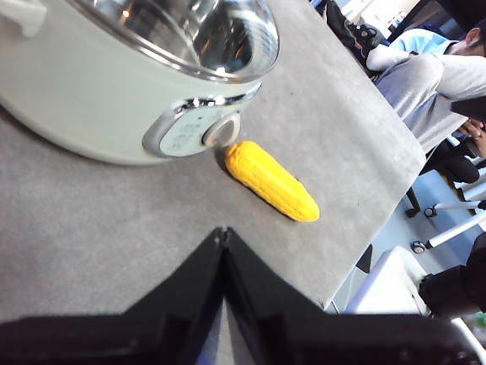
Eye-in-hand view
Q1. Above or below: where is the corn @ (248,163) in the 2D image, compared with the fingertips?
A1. Above.

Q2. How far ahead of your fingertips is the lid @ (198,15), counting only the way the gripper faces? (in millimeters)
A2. 331 millimeters.

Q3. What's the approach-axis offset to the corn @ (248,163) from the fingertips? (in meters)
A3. 0.274 meters.

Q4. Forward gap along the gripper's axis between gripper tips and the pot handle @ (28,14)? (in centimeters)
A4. 12.2 centimeters.

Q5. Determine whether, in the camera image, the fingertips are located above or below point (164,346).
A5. Above.

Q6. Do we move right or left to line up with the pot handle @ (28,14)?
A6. Left.

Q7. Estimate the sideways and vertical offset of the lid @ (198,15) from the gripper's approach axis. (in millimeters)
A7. 26 millimeters to the left, 76 millimeters up.

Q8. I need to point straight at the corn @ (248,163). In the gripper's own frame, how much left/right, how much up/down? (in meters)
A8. 0.028 meters to the right, 0.074 meters down.

